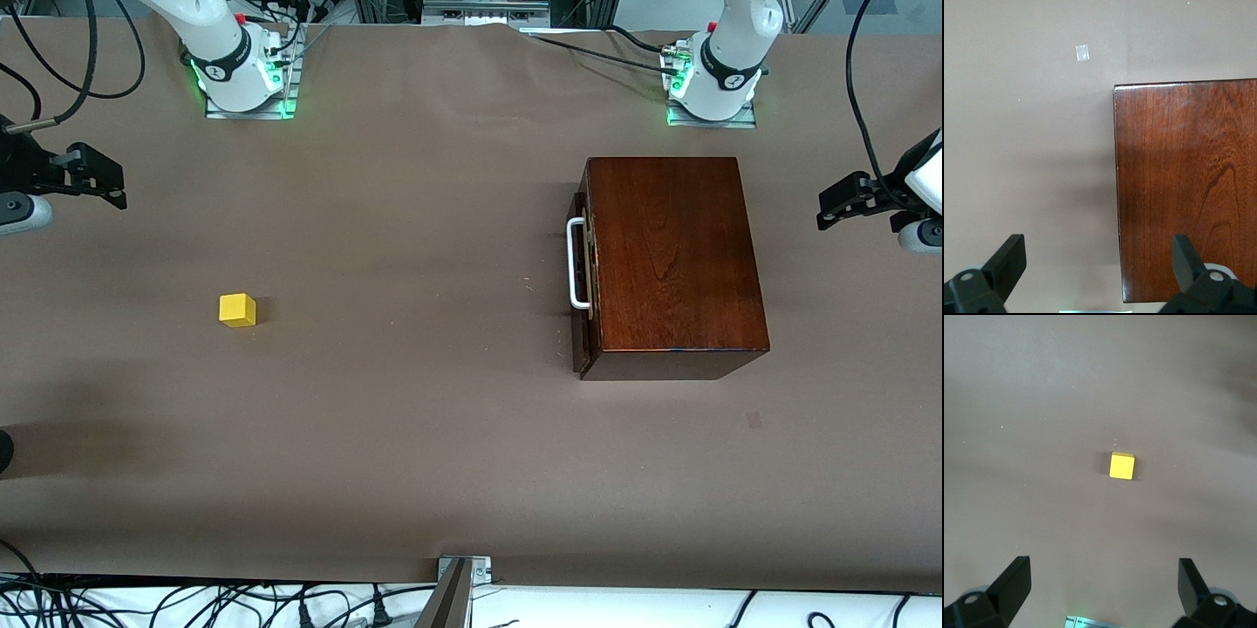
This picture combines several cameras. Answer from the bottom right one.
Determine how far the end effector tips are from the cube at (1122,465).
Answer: 390 millimetres away.
